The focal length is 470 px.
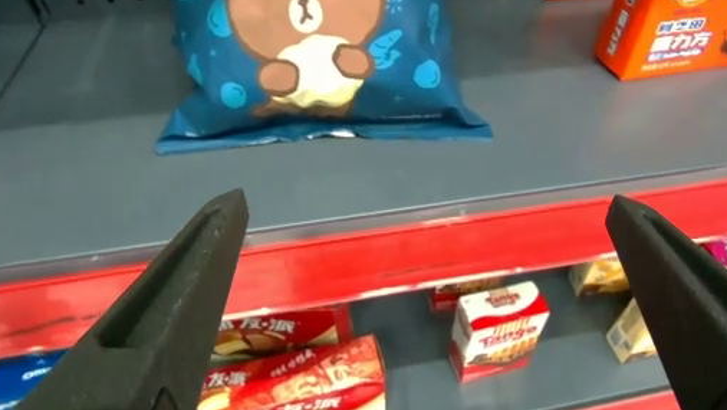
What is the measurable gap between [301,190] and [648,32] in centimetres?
26.2

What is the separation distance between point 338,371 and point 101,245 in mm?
309

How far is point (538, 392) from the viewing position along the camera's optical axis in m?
0.57

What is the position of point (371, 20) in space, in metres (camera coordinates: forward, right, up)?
(0.258, 0.005, 0.098)

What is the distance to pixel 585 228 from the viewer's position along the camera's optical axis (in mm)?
277

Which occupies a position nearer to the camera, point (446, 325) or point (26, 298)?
point (26, 298)

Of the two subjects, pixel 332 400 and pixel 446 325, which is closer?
pixel 332 400

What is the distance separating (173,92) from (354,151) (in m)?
0.14

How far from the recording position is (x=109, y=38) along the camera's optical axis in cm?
41.0

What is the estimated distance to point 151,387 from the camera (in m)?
0.07

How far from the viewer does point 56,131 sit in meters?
0.32

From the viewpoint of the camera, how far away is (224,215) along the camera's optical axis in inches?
4.39

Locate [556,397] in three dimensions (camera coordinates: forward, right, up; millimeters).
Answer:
(571, 243, -241)

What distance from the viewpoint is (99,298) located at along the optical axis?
250mm

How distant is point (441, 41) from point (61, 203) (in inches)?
9.25

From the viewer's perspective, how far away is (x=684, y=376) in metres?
0.09

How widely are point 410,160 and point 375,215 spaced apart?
50 millimetres

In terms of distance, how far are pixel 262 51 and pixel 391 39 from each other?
7.0 cm

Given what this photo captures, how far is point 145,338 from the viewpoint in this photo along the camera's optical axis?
80 millimetres

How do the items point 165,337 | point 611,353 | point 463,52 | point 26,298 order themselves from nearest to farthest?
1. point 165,337
2. point 26,298
3. point 463,52
4. point 611,353

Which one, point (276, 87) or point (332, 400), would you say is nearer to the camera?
point (276, 87)

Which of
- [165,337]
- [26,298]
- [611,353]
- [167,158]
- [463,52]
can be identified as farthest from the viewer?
[611,353]

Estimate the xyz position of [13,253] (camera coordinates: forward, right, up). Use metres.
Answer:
(0.250, -0.174, -0.025)
